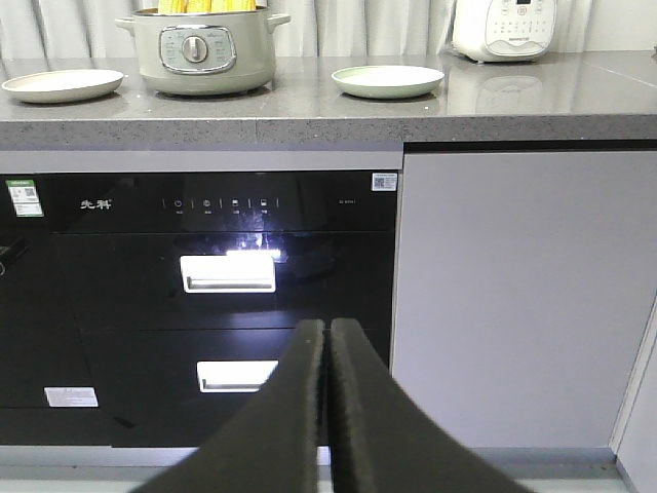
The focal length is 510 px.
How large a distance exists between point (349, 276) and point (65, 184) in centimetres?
50.3

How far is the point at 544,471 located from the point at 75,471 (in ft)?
3.56

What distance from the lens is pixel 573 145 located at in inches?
30.75

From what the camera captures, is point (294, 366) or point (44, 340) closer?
point (294, 366)

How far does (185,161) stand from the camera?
82.5 centimetres

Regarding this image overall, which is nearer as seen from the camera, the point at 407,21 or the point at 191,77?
the point at 191,77

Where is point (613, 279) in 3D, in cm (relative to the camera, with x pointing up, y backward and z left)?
(-8.4, -88.8, -49.3)

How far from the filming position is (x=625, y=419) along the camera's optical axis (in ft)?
3.37

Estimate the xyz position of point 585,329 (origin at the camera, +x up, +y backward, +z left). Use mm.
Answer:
(-179, -938, -470)

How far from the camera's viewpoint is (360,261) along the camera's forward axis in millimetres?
920

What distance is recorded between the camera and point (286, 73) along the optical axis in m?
1.10

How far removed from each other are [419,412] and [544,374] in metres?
1.03

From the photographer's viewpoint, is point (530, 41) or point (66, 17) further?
point (66, 17)

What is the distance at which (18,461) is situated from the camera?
44.14 inches

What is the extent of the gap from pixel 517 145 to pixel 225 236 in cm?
50.4

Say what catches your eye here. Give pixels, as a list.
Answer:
- corn (205,7)

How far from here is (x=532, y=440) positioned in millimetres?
1076

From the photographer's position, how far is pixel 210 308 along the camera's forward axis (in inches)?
38.41
